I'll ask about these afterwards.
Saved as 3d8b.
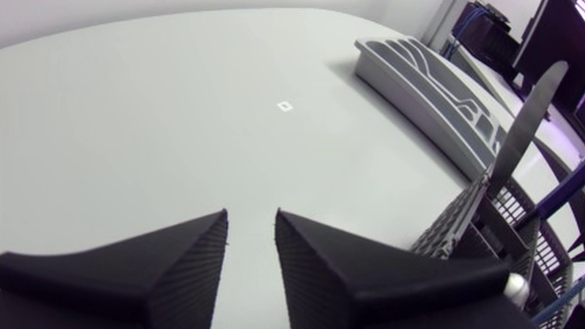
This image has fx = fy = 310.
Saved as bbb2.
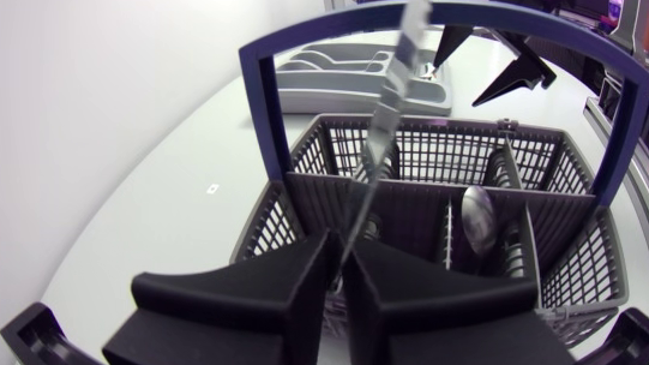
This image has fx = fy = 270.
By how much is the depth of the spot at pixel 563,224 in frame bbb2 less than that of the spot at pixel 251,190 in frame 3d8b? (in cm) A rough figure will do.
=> 15 cm.
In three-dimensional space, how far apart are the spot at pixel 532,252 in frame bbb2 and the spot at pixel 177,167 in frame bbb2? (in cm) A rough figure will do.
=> About 50 cm.
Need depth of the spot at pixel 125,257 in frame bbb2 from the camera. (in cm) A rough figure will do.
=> About 30 cm.
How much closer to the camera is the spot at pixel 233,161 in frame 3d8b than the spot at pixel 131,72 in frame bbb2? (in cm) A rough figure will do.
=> 15 cm.
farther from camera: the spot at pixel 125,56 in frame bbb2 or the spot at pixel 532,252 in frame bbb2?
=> The spot at pixel 125,56 in frame bbb2.
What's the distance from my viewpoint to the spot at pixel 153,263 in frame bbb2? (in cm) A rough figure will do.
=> About 29 cm.
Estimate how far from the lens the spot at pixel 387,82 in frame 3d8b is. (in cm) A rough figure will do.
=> About 47 cm.
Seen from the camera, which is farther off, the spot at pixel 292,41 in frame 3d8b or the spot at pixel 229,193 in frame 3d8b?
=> The spot at pixel 292,41 in frame 3d8b.
